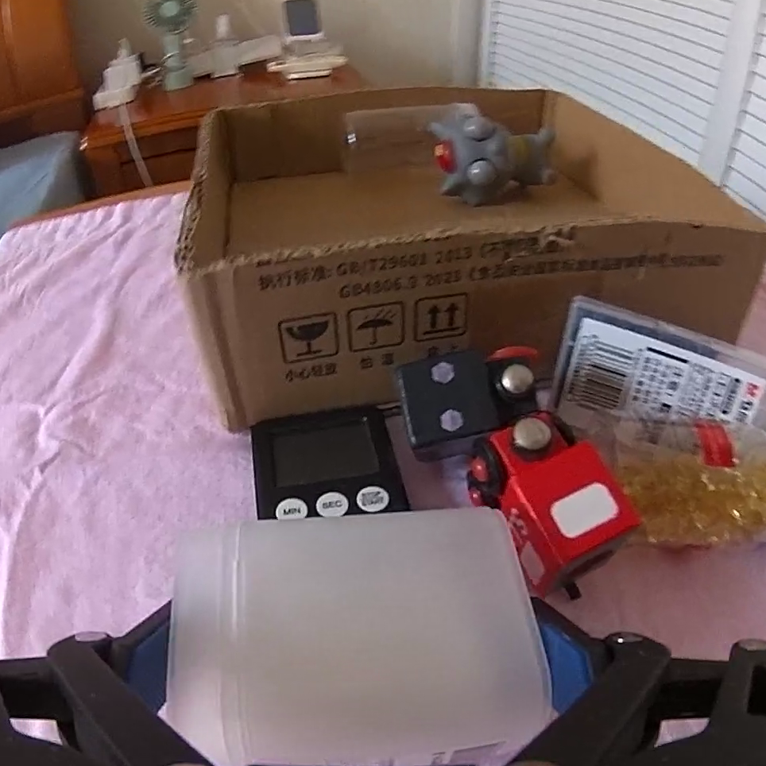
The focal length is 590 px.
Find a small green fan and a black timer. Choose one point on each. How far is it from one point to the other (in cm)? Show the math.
Small green fan: pixel (170, 8), depth ≈ 77.9 cm
Black timer: pixel (329, 463), depth ≈ 21.5 cm
Offset across the image ≈ 87.0 cm
Depth offset = 77.9 − 21.5 = 56.4 cm
Total distance = √(offset across the image² + depth offset²) = √(87.0² + 56.4²) = 103.7 cm
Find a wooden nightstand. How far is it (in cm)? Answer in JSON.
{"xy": [166, 118], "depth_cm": 76.3}
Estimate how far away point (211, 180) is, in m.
0.274
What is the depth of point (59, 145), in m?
0.774
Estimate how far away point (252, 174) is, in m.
0.379
